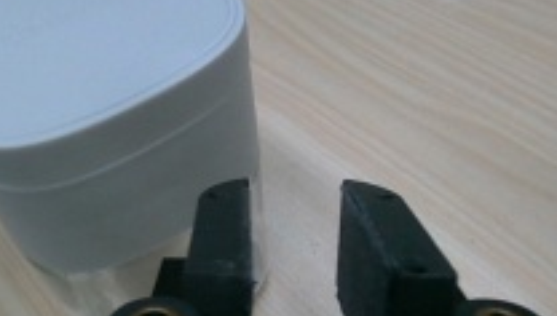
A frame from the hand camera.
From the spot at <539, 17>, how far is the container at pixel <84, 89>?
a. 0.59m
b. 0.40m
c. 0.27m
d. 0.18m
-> c
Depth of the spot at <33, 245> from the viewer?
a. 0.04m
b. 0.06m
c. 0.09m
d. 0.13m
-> d
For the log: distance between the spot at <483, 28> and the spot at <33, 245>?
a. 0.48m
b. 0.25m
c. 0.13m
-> b
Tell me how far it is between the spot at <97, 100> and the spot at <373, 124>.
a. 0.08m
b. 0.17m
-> b
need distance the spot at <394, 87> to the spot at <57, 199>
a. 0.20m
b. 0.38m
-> a
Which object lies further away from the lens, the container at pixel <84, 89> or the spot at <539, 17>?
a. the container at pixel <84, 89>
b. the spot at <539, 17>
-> b
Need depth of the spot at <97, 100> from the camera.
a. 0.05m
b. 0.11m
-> b
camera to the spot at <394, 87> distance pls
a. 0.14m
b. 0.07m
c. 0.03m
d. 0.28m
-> d
